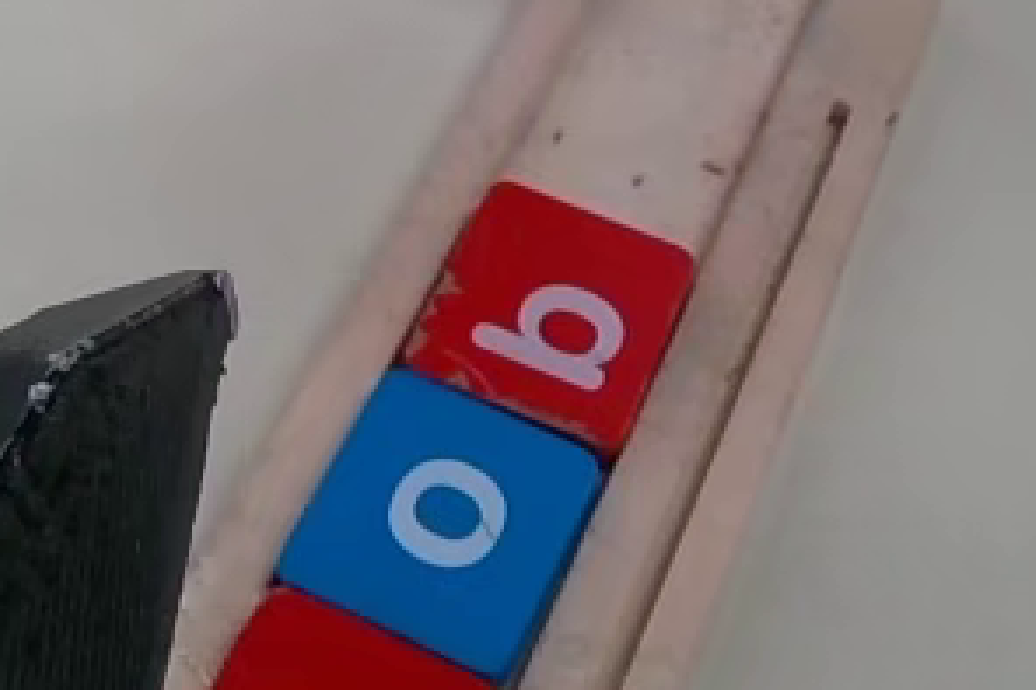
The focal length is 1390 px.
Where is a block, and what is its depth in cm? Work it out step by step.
Position in the image: (446, 516)
Edge pixels: (331, 466), (562, 576)
Size in pixels = sqrt((562 - 331)^2 + (576 - 466)^2) = 256 px
Actual size: about 3.1 cm
Distance = focal length * actual size / size in pixels = 1390 * 3.1 / 256 = 16.8 cm
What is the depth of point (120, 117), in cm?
20.6
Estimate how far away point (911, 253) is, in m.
0.200
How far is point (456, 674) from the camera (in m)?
0.158
